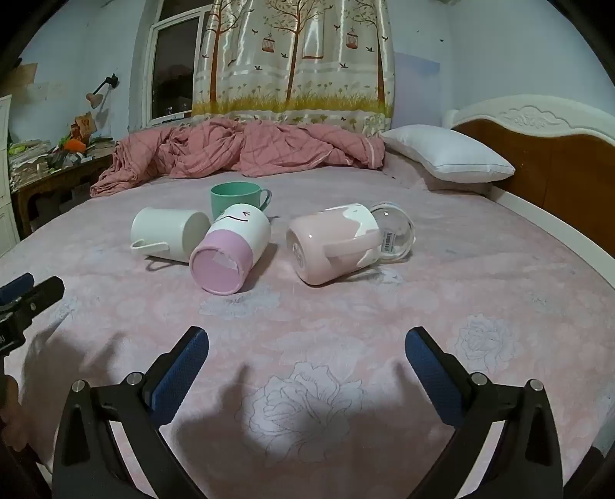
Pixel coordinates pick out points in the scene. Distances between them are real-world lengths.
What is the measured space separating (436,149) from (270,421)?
89.4cm

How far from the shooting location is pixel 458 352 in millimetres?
166

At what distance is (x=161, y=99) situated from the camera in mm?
1224

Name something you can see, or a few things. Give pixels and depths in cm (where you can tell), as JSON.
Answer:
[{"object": "clear lid", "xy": [396, 236]}, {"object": "white mug", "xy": [165, 232], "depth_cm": 27.7}, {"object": "pink cup", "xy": [334, 242], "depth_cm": 24.7}, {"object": "green mug", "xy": [236, 198], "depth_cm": 36.2}]

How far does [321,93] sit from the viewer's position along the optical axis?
107.3cm

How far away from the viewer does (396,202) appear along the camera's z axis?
611 mm

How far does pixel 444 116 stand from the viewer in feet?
3.64

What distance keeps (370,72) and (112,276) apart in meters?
1.42

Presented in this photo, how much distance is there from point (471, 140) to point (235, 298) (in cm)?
99.8

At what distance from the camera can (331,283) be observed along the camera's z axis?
269 mm

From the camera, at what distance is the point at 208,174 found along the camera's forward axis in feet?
3.16

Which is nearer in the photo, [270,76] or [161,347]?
[161,347]

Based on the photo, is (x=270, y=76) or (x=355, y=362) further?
(x=270, y=76)

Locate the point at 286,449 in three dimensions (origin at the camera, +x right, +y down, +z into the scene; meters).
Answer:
(-0.012, 0.111, 0.105)

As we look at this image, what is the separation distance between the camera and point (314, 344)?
0.597 ft

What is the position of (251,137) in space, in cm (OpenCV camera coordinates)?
(-27.6, -59.2, 101.7)

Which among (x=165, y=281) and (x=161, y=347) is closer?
(x=161, y=347)

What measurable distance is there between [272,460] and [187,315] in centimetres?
16.2
